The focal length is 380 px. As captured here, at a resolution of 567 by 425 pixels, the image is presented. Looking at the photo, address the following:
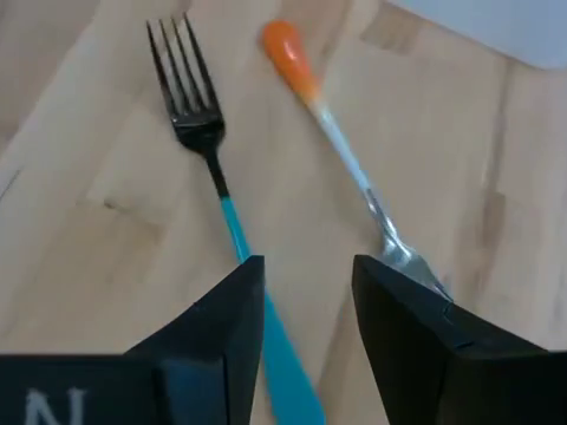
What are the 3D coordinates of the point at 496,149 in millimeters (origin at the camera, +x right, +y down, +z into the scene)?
(116, -34, 208)

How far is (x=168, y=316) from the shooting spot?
169 mm

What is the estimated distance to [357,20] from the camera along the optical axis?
0.227m

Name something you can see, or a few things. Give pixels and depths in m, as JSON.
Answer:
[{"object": "teal-handled fork", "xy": [222, 195], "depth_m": 0.185}]

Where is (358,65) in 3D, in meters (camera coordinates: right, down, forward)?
(0.042, -0.083, 0.217)

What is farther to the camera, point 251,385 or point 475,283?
point 475,283

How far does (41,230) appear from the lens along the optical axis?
17.5cm

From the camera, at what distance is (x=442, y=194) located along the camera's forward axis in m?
0.197

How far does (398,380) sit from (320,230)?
0.360 ft

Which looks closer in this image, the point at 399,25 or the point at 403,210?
the point at 403,210

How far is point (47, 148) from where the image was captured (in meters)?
0.188

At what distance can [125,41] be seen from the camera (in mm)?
210

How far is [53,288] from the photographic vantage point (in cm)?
16.8

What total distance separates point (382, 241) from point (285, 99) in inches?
3.55

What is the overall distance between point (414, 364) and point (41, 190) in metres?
0.181

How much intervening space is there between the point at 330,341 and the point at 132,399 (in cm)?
14.7

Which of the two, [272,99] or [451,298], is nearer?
[451,298]

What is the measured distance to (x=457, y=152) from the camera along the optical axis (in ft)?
0.673
